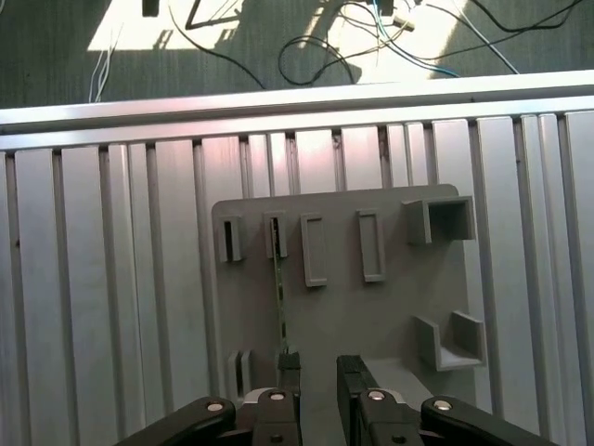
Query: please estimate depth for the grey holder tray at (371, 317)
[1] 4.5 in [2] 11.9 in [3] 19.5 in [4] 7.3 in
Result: 2
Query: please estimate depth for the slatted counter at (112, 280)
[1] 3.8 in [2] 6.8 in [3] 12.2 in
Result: 3
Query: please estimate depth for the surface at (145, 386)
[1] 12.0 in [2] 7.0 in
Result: 1
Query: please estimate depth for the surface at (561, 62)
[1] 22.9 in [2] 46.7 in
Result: 2
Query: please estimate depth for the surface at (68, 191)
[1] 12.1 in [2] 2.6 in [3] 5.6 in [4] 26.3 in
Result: 1
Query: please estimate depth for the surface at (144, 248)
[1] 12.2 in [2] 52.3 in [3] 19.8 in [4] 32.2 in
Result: 1
